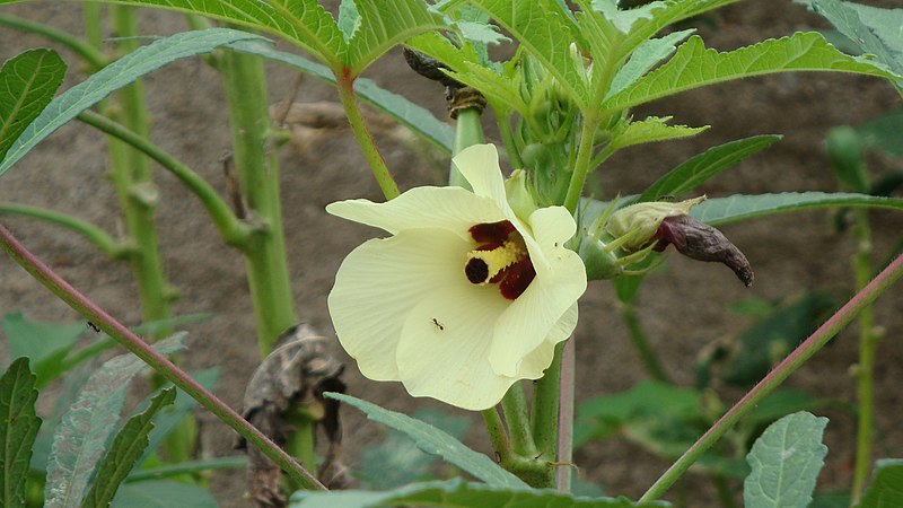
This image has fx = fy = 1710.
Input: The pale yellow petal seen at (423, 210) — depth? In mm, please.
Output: roughly 501 mm
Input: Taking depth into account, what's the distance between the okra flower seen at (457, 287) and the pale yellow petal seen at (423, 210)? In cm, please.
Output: roughly 3.7 cm
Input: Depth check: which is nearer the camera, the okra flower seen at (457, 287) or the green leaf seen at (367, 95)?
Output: the okra flower
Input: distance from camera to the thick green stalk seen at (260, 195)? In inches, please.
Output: roughly 27.9 in
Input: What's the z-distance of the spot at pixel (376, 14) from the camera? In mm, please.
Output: roughly 497 mm
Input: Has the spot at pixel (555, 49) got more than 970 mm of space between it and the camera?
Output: no
